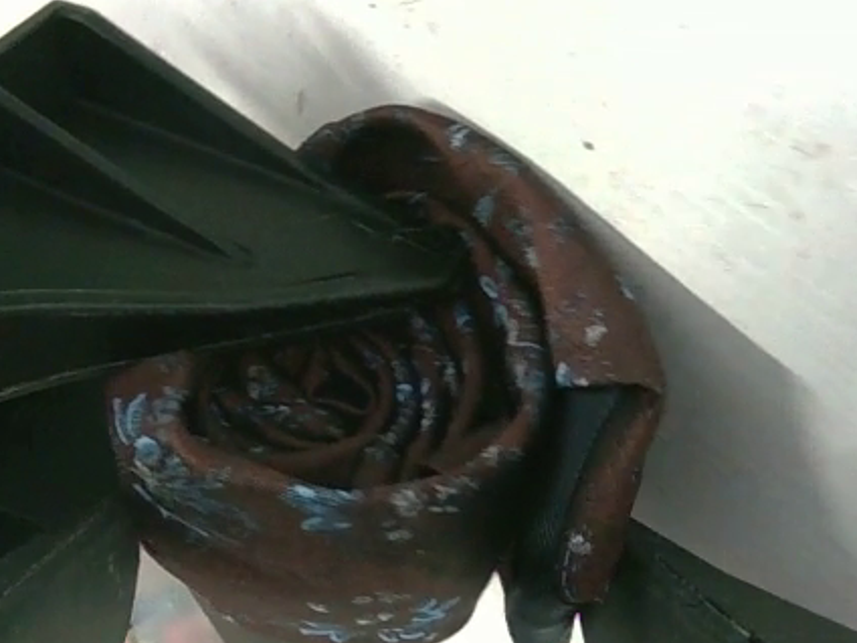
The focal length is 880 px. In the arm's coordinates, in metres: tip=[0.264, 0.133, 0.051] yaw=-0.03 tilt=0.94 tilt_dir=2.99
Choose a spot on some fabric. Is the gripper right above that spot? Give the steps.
Fabric: at (403, 457)
Where the gripper would land: (351, 524)
Gap right in the picture ≈ 0.009 m
Gap up in the picture ≈ 0.022 m
Picture right, in the arm's axes = (cos(yaw), sin(yaw)) = (cos(-0.03), sin(-0.03)) = (1.000, -0.030)
Picture up, in the arm's axes = (-sin(yaw), cos(yaw)) = (0.030, 1.000)
Move = gap right * picture right + gap up * picture up = 0.009 * (1.000, -0.030) + 0.022 * (0.030, 1.000) = (0.010, 0.022) m
Goal = tip + move = (0.264, 0.133) + (0.010, 0.022) = (0.274, 0.155) m
Length of the move = sqrt(0.010^2 + 0.022^2) = 0.024 m
Lined up (within 0.02 m)? 0.024 >= 0.02, so no
